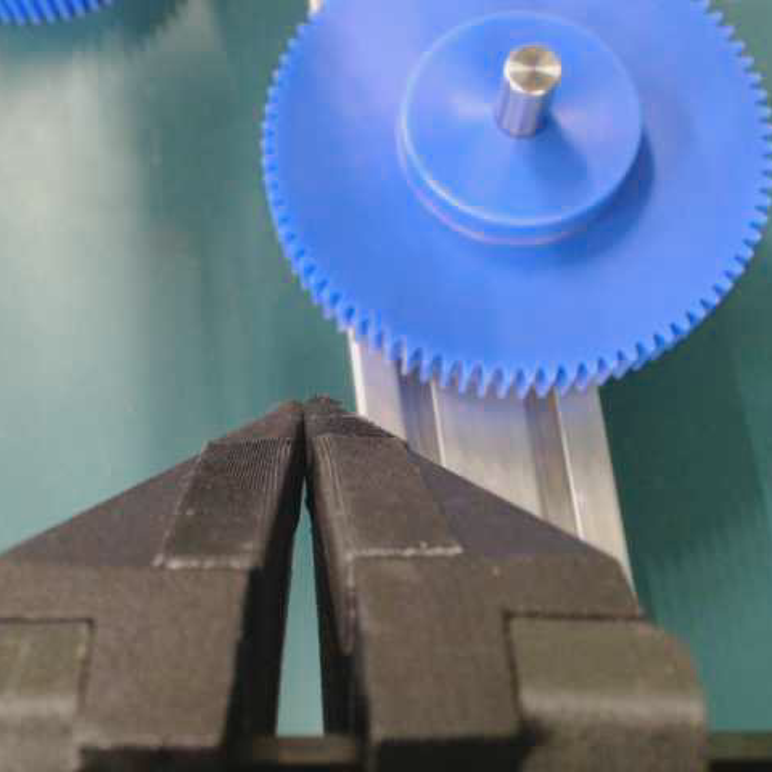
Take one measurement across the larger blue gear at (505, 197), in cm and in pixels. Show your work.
Actual size ≈ 11.3 cm
Edges: (267, 197), (771, 197)
Apparent size = 771 − 267 = 504 px
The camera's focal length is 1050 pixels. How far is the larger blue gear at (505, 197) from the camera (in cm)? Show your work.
Distance = focal length × actual size ÷ apparent size = 1050 × 11.3 ÷ 504 = 23.5 cm
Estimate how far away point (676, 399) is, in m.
0.277
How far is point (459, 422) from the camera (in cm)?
25.2
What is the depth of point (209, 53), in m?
0.310
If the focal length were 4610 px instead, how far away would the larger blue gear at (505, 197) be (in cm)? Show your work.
Distance = focal length × actual size ÷ apparent size = 4610 × 11.3 ÷ 504 = 103.4 cm
